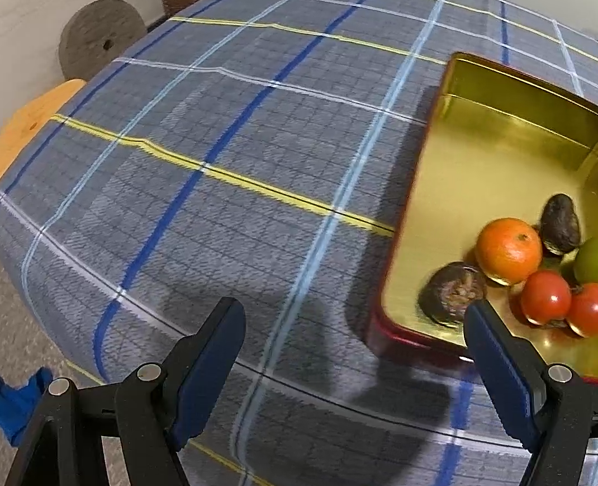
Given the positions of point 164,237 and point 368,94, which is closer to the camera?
point 164,237

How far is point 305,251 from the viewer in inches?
8.00

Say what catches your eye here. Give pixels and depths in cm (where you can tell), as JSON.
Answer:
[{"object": "orange stool", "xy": [28, 127]}, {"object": "green tomato", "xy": [597, 262], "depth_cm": 15.0}, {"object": "stone disc", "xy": [96, 36], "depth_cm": 108.8}]

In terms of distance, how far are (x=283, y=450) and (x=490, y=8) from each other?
0.616 m

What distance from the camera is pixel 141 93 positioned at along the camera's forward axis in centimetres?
29.8

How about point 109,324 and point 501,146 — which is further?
point 501,146

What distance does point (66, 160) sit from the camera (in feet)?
0.856

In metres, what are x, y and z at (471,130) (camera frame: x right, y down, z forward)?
(0.139, -0.091, 0.242)

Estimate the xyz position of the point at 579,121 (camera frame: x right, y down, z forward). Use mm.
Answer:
(245, -104, 213)

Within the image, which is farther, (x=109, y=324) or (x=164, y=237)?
(x=164, y=237)

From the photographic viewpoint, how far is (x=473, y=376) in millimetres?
156

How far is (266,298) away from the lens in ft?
0.625

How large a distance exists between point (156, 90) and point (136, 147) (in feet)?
0.266

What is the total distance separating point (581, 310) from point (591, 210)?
11.2cm

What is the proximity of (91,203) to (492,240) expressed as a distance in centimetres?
27.8

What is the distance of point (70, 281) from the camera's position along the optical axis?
0.659 feet

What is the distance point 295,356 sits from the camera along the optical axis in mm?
173

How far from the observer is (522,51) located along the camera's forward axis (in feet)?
1.042
